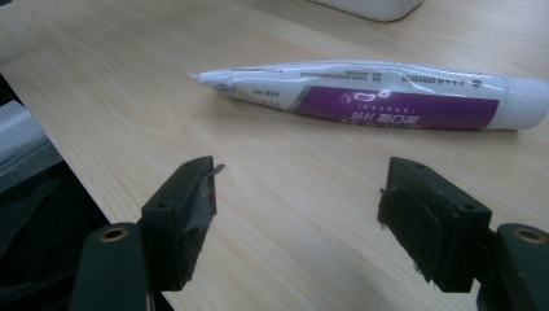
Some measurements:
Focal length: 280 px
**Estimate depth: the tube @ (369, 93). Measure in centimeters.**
16.2 cm

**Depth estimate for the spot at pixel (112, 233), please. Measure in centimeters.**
6.6 cm

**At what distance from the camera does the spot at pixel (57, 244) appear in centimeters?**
26.8 cm

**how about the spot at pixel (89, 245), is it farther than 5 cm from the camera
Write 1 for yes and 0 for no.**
1

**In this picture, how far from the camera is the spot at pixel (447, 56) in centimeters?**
20.7 cm

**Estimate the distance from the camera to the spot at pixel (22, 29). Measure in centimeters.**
32.5 cm

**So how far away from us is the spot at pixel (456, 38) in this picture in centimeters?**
21.8 cm

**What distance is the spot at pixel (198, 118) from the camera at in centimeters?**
20.2 cm

